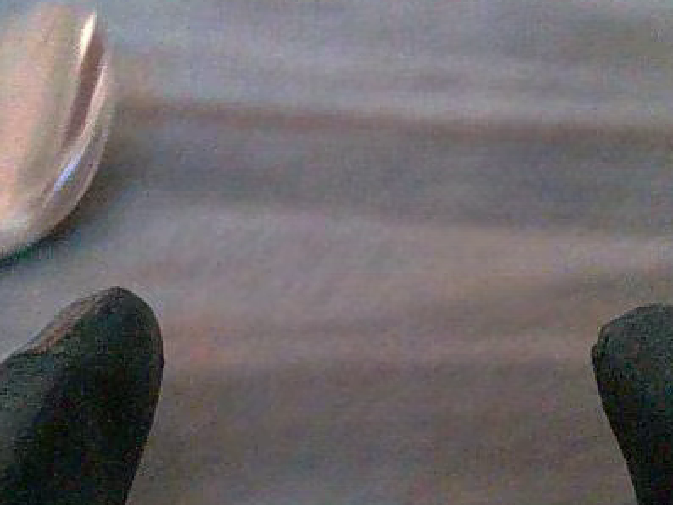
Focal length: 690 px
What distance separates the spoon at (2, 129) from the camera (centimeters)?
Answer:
about 14.6cm
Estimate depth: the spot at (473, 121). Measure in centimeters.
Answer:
about 18.3cm
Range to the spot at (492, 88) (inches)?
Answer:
about 7.7in
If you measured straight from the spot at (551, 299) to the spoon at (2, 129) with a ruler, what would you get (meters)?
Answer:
about 0.120m
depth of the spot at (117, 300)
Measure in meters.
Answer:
about 0.093m
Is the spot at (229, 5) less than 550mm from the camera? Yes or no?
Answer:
yes
